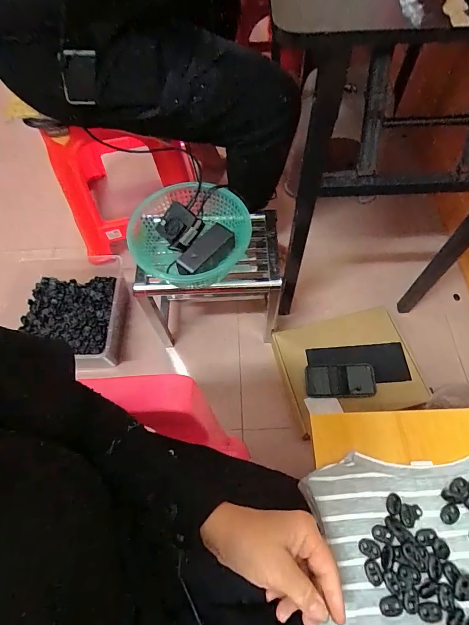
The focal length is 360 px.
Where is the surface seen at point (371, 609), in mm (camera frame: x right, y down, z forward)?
(133, 288, 350)

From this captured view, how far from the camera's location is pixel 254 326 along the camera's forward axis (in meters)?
1.047

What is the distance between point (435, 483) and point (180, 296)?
72.6 centimetres

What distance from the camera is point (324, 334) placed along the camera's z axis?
0.934 meters

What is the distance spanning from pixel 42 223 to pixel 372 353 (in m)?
1.060

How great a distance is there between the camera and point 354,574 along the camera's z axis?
361 millimetres

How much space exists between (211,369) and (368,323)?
448 millimetres

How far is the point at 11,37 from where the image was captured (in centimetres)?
59.2

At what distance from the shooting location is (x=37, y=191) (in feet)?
3.346

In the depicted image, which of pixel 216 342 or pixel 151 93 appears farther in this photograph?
pixel 216 342

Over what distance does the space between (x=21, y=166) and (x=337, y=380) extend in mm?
1004

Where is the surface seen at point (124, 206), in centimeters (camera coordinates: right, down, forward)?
(-46.4, -44.8, 150.0)

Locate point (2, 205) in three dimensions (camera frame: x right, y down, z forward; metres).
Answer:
(-0.710, -0.328, 1.096)

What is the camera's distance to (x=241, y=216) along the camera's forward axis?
0.786 meters

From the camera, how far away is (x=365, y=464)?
1.319 ft

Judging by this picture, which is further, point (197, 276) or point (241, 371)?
point (241, 371)

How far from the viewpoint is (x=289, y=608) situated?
0.326 meters

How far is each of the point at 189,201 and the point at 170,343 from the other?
0.416 m

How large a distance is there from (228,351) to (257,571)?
74.6cm

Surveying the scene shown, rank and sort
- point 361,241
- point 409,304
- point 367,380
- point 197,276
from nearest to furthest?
point 197,276
point 367,380
point 409,304
point 361,241

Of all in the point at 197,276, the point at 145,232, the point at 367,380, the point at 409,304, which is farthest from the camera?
the point at 409,304

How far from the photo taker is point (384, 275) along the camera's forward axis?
1103mm
